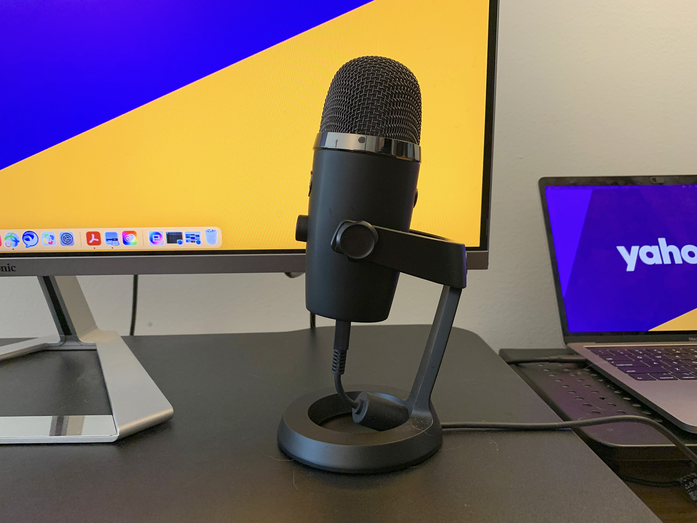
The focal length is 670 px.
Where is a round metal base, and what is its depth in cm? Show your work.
Pixel: (350, 441)
Endpoints: (278, 428), (441, 442)
Apparent span = sqrt((441 - 278)^2 + (442 - 428)^2) = 164 px
Actual span: about 9.2 cm
Depth = focal length * actual span / apparent span = 670 * 9.2 / 164 = 37.6 cm
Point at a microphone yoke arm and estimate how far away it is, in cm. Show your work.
Pixel: (403, 252)
Endpoints: (334, 234), (466, 268)
Apparent span = sqrt((466 - 334)^2 + (268 - 234)^2) = 136 px
Actual span: about 7.5 cm
Depth = focal length * actual span / apparent span = 670 * 7.5 / 136 = 36.9 cm
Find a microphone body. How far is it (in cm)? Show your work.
Pixel: (354, 201)
Endpoints: (340, 319), (366, 153)
Apparent span = sqrt((366 - 340)^2 + (319 - 153)^2) = 168 px
Actual span: about 9.2 cm
Depth = focal length * actual span / apparent span = 670 * 9.2 / 168 = 36.7 cm
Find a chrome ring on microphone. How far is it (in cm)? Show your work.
Pixel: (368, 145)
Endpoints: (316, 138), (419, 152)
Apparent span = sqrt((419 - 316)^2 + (152 - 138)^2) = 104 px
Actual span: about 5.6 cm
Depth = focal length * actual span / apparent span = 670 * 5.6 / 104 = 36.1 cm
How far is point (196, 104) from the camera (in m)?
0.51
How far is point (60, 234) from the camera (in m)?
0.51
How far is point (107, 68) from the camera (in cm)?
49.5
